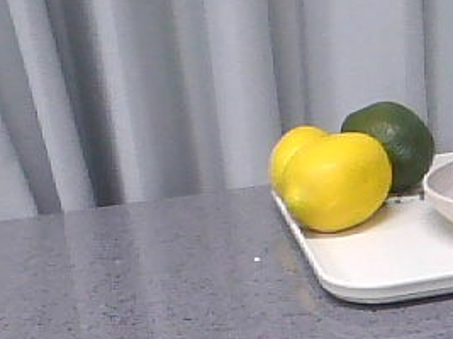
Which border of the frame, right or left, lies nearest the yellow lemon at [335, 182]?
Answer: Right.
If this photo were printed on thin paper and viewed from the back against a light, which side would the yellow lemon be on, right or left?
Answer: Left.
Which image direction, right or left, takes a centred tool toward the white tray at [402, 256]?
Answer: Right.
